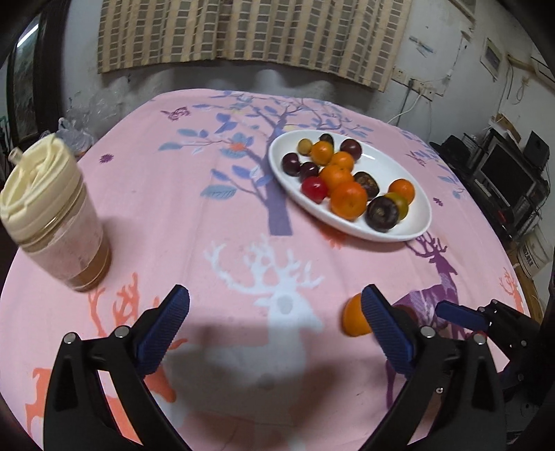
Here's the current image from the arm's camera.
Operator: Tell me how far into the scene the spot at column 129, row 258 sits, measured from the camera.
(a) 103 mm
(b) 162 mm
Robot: b
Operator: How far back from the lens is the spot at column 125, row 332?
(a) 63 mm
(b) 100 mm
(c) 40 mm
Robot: a
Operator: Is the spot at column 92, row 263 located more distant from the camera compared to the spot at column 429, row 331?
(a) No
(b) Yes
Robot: b
